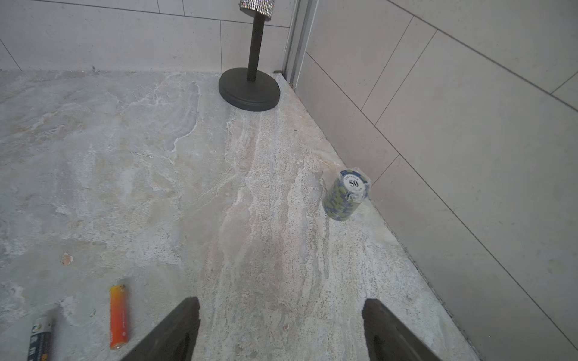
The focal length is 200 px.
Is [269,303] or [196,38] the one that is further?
[196,38]

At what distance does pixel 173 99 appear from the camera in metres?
0.331

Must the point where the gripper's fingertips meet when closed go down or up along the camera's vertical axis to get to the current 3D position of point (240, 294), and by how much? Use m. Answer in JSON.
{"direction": "down", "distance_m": 0.042}

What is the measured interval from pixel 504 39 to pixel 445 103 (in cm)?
6.2

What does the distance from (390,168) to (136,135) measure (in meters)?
0.369

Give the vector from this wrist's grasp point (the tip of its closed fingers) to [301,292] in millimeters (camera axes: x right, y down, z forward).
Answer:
(21, 45, 110)

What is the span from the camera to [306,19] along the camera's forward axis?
15.80 inches

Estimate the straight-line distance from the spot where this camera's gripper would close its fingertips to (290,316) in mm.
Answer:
113

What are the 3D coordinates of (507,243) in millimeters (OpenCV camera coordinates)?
(236, 51, 210)

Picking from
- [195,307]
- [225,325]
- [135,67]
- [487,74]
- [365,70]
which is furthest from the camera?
[135,67]

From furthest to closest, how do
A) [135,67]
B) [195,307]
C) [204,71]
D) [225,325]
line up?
[204,71] → [135,67] → [225,325] → [195,307]

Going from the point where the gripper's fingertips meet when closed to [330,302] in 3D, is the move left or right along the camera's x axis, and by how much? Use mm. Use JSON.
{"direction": "right", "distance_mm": 50}

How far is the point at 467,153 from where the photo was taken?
0.748 feet

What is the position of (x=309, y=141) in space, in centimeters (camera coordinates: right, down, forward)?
(4.8, -7.8, 34.3)

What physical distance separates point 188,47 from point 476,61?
1.419ft

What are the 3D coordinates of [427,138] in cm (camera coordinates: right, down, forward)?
(19.0, -6.3, 26.1)

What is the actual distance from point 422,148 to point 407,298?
0.577ft

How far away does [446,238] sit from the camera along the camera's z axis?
0.853 feet

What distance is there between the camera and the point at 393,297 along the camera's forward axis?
0.726 ft

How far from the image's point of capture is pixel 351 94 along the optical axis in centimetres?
35.6

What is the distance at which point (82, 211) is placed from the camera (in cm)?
20.6

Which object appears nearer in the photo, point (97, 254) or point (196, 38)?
point (97, 254)

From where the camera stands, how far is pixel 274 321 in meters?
0.186

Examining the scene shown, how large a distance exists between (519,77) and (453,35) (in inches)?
3.01

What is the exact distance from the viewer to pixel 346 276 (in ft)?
0.734

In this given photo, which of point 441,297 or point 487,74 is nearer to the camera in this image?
point 487,74

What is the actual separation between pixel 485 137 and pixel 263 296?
0.900ft
